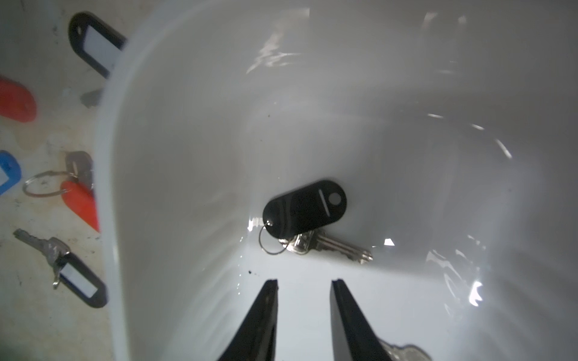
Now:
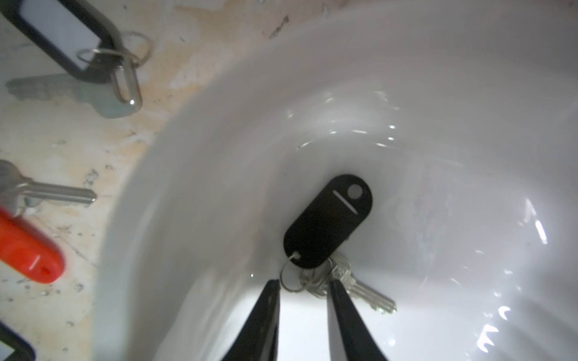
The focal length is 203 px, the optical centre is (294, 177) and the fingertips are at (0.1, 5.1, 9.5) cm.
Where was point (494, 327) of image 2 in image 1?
[482, 282]
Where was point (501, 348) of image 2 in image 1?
[490, 301]
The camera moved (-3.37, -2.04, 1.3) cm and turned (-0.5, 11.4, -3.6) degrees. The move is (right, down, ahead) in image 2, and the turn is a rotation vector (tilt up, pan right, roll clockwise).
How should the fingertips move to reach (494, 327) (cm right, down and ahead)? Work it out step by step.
In image 1: (482, 282)
Lens distortion: small
Without the rotation = (482, 282) rotated by (0.5, -11.4, 3.6) degrees = (412, 274)
Shift in x = 412 - 494 = -82 px
Pixels from centre = 412 - 294 = 118 px
Depth = (focal length * move right - pixels from centre * move ahead) / shift = (203 * (-3.37) - 118 * 1.3) / (-82) = (-684.11 - 153.4) / (-82) = -837.51 / (-82) = 10.2 cm
Right of the camera ~ 10.1 cm
Down from the camera ~ 7.1 cm
From the fingertips = (right, down, depth) - fingertips = (10.1, 7.1, 10.2) - (0.1, 5.1, 9.5) = (10.0, 2.0, 0.7) cm
Is that point where the fingertips would close? no
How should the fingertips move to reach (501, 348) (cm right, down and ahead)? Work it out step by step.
In image 1: (490, 301)
Lens distortion: small
Without the rotation = (490, 301) rotated by (0.5, -11.4, 3.6) degrees = (417, 290)
Shift in x = 417 - 501 = -84 px
Pixels from centre = 417 - 294 = 123 px
Depth = (focal length * move right - pixels from centre * move ahead) / shift = (203 * (-3.37) - 123 * 1.3) / (-84) = (-684.11 - 159.9) / (-84) = -844.01 / (-84) = 10.0 cm
Right of the camera ~ 10.2 cm
Down from the camera ~ 7.9 cm
From the fingertips = (right, down, depth) - fingertips = (10.2, 7.9, 10.0) - (0.1, 5.1, 9.5) = (10.1, 2.8, 0.5) cm
Is that point where the fingertips would close? no
